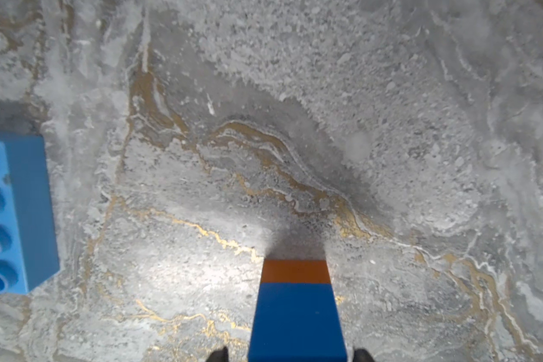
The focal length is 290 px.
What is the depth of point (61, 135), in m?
0.129
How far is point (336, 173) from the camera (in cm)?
13.3
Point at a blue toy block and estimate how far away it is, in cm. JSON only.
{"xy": [297, 356], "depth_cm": 9.0}
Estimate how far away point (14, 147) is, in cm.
11.7
